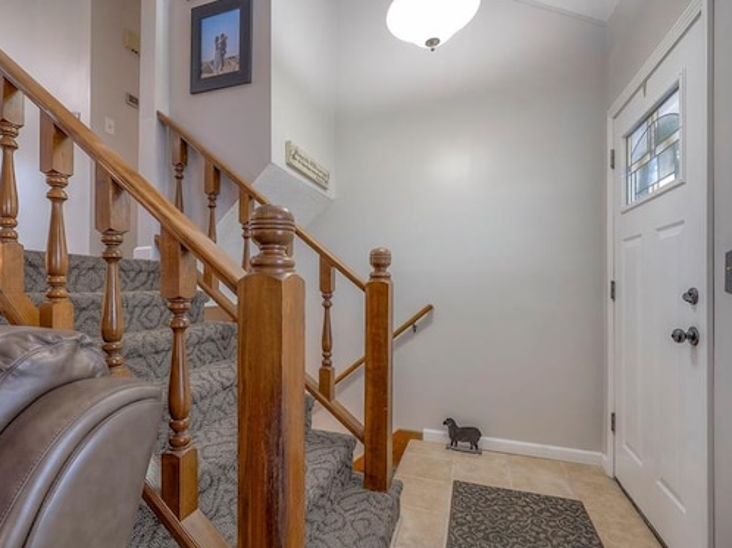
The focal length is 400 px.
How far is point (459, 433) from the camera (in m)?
2.523
